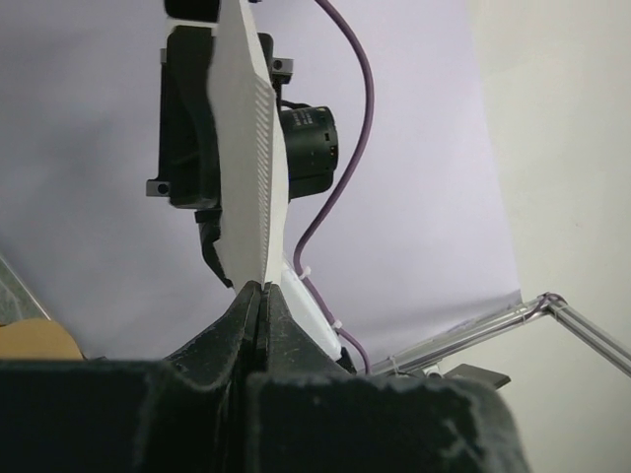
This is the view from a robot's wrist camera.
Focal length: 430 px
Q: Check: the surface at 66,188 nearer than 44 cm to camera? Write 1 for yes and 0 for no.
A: 0
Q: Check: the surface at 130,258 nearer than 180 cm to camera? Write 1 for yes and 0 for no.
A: 1
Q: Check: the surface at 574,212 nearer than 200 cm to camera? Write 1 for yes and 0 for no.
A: 1
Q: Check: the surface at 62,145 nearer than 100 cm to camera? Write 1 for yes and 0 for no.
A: 1
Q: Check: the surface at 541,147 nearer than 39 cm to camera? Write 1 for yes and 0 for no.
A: 0
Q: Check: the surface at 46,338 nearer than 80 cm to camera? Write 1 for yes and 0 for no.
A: 1
